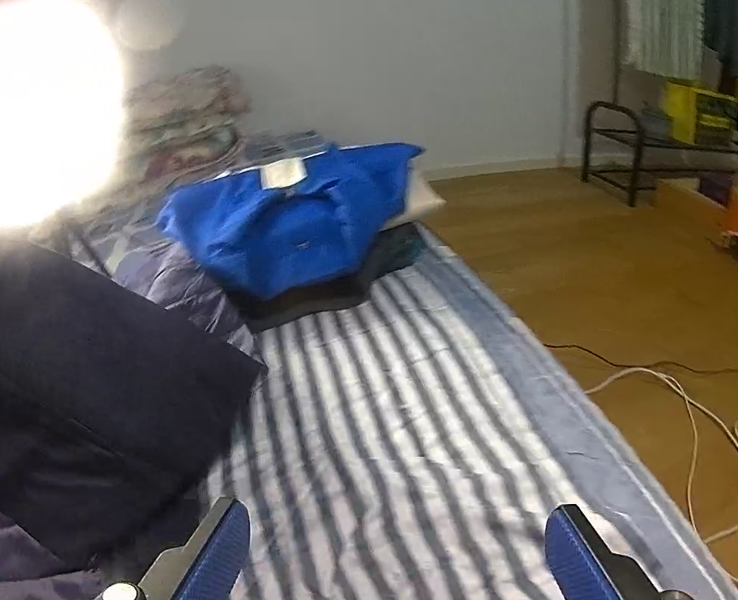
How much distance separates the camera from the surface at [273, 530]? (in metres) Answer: It's 0.301 meters away.
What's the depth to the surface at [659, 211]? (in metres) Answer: About 1.537 meters.
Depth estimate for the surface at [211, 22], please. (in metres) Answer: The surface at [211, 22] sits about 1.447 meters away.
